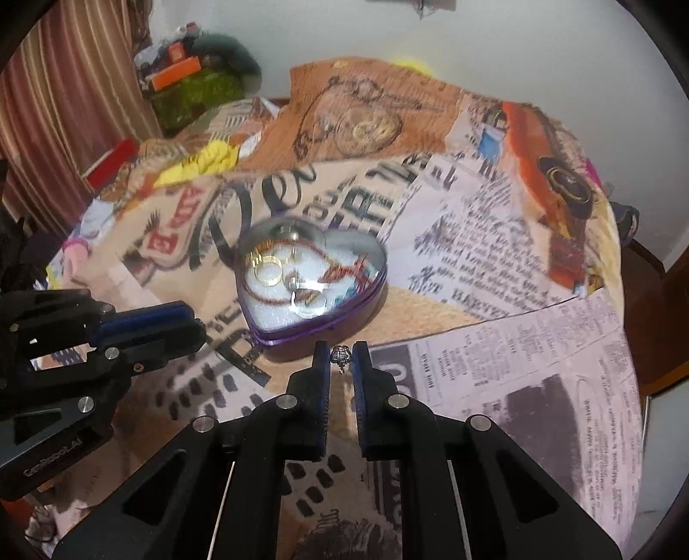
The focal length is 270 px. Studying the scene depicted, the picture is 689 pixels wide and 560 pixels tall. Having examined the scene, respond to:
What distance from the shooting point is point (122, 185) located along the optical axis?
626mm

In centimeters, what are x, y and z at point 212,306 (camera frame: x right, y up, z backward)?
(-9.4, -1.7, -18.8)

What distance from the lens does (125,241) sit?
9.84 inches

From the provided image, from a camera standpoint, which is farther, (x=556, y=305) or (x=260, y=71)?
(x=260, y=71)

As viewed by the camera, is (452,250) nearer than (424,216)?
Yes

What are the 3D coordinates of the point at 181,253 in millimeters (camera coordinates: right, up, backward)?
(-158, 32, -239)

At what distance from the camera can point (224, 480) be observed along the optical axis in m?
0.058

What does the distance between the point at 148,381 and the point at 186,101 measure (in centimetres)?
156.8

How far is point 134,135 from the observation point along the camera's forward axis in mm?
1132

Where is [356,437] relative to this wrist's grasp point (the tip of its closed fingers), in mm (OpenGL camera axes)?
(10, -46, 2)

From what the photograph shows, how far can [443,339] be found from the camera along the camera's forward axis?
16.1 centimetres

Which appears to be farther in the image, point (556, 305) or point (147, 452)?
point (556, 305)

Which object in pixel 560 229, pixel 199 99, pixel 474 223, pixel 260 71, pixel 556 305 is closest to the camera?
pixel 556 305

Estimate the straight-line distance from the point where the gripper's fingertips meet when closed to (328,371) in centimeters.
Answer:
3.1

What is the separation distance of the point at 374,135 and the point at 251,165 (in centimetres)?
25.5

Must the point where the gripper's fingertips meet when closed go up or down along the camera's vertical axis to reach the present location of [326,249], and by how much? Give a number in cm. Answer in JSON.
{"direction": "up", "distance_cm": 6.1}

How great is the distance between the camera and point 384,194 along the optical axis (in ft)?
0.763

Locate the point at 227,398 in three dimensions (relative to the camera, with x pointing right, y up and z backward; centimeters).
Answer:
(-6.2, -6.5, -13.4)

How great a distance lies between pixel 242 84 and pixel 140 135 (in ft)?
2.461

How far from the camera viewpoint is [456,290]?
18.1 centimetres

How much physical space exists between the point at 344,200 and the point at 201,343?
176 mm

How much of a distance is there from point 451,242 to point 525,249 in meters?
0.076

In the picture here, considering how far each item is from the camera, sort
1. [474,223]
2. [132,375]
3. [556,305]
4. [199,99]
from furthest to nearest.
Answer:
1. [199,99]
2. [474,223]
3. [556,305]
4. [132,375]

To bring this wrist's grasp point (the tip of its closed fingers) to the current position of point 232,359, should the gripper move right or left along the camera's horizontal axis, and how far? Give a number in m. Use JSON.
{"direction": "left", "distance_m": 0.065}

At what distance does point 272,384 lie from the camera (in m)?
0.144

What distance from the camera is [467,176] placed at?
0.286 m

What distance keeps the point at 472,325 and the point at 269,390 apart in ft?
0.451
